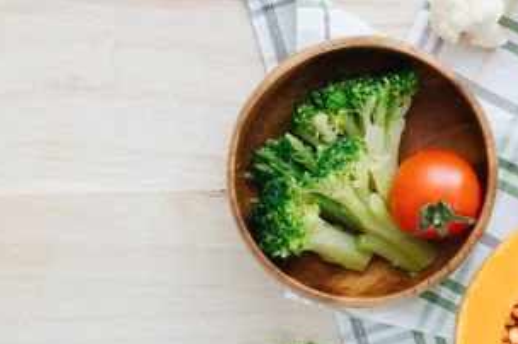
| the red cherry tomato width (real) | 38 millimeters |
| the wooden bowl span across | 119 millimeters |
| the broccoli floret seen at (365, 203) depth value | 709 millimeters |
| estimated 3D distance, the wooden bowl seen at (421, 130) to the broccoli floret seen at (365, 203) | 45 millimeters |
